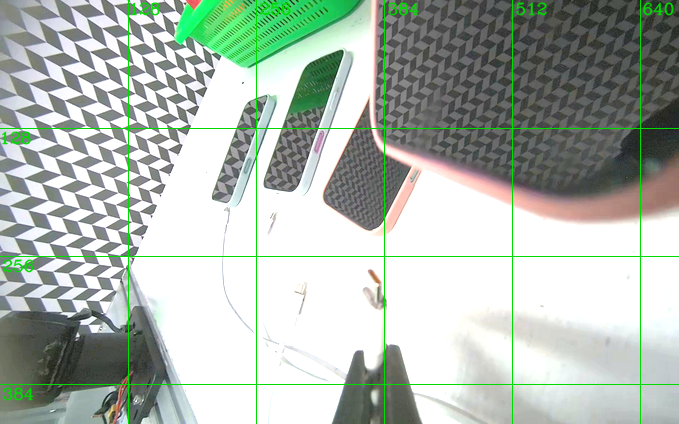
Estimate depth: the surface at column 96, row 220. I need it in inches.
19.4 in.
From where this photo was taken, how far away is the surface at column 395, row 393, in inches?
2.5 in.
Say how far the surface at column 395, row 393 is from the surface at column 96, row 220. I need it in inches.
27.3 in.
